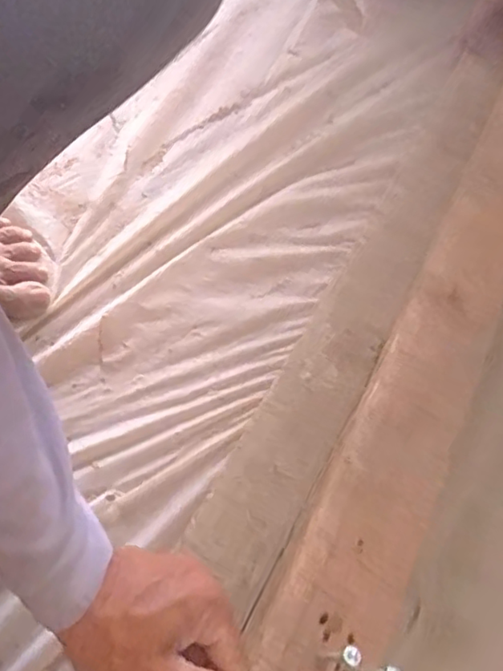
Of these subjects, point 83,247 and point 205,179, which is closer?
point 83,247

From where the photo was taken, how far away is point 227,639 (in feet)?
1.088

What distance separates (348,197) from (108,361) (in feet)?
0.935

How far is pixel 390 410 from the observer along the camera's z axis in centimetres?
42.3

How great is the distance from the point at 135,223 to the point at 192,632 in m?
0.360

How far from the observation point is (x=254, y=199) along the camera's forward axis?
23.70 inches

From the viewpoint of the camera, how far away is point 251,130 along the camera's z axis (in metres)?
0.637

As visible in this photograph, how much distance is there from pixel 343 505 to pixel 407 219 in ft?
0.902

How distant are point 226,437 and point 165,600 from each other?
7.05 inches

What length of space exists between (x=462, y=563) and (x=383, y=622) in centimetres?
10.7

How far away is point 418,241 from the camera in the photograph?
0.525m

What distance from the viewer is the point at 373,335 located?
0.493 meters

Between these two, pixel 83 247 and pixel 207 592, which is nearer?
pixel 207 592

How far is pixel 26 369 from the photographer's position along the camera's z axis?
1.034 ft

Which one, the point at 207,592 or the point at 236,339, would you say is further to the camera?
the point at 236,339

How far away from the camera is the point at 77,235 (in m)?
0.551

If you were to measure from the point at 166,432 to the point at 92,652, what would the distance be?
0.194m

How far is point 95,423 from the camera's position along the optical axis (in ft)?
1.570

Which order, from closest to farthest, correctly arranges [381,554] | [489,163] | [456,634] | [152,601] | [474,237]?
[152,601] → [381,554] → [456,634] → [474,237] → [489,163]

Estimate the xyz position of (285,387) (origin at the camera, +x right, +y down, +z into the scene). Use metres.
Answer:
(0.024, 0.038, 0.479)

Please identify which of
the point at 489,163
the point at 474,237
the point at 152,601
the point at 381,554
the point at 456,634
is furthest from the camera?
the point at 489,163

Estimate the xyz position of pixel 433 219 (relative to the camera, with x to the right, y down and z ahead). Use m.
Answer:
(0.150, -0.100, 0.534)

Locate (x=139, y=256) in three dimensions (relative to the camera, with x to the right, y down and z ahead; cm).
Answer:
(-10.2, -7.2, 54.2)
